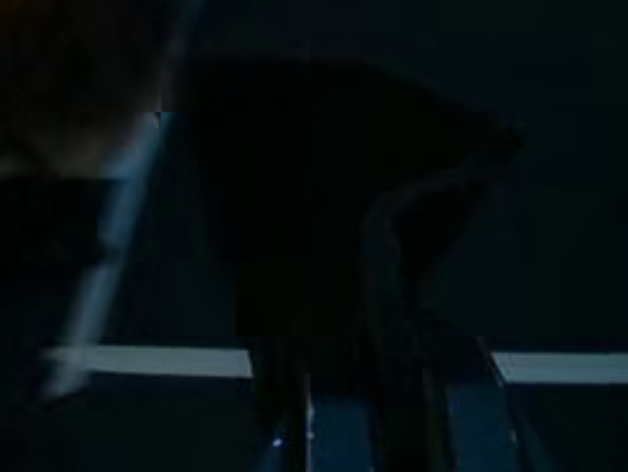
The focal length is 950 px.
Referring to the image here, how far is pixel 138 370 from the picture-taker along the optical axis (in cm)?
102.0

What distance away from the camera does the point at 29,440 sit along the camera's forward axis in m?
0.978

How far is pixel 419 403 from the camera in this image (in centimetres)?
8.0

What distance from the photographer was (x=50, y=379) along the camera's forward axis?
3.365 ft

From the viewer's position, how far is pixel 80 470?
3.103ft

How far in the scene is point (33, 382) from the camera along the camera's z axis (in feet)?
3.367

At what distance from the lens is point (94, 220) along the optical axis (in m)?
1.182
